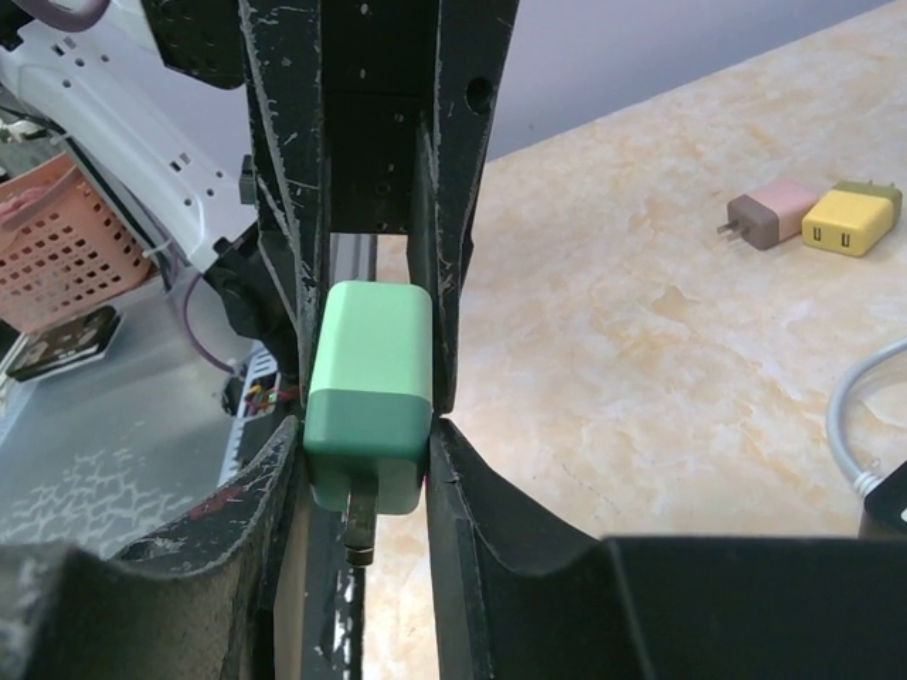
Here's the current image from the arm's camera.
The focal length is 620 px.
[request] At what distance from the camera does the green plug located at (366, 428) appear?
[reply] Around 125 mm.
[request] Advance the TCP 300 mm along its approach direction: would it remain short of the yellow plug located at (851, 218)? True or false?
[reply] false
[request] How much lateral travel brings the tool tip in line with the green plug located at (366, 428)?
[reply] Best guess: 2 mm to the left.
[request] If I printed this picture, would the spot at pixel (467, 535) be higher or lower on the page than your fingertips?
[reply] The spot at pixel (467, 535) is lower in the picture.
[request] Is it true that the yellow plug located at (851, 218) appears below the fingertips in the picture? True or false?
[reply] False.
